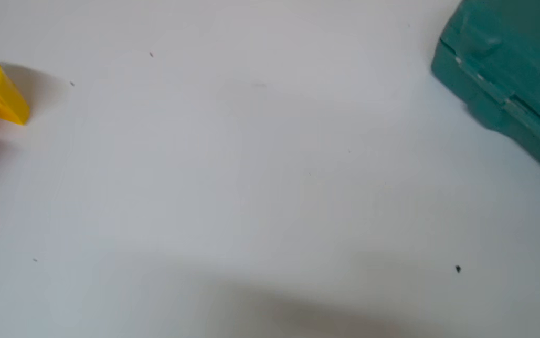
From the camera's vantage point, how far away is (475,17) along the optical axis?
22.4 centimetres

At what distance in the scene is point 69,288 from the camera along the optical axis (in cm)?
17.8

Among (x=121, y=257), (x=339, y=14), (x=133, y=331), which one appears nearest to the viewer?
(x=133, y=331)

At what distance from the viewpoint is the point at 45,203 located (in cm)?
20.5

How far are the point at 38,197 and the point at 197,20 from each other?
0.179 meters

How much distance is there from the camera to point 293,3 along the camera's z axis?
31.7cm

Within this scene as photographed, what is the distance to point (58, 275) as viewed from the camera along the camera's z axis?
0.181 metres

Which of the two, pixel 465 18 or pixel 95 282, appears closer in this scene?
pixel 95 282

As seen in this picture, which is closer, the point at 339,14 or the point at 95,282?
the point at 95,282

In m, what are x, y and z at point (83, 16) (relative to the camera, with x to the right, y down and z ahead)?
(-0.156, -0.117, 0.301)

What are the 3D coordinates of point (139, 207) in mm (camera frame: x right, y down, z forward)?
(-78, 22, 206)

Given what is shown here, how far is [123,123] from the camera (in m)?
0.240

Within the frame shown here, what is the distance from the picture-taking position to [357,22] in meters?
0.304

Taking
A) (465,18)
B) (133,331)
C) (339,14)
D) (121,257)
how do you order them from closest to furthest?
(133,331) → (121,257) → (465,18) → (339,14)

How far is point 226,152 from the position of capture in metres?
0.230

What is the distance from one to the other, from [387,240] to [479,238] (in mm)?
52

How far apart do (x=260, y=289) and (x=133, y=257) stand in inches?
2.86

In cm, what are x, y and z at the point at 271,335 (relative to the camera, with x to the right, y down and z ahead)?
(0.1, 7.8, 17.0)

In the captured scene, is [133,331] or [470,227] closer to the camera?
[133,331]

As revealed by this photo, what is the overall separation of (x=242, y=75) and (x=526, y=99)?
177 mm

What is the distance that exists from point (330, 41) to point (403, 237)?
0.158 meters

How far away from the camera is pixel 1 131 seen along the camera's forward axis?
9.19 inches
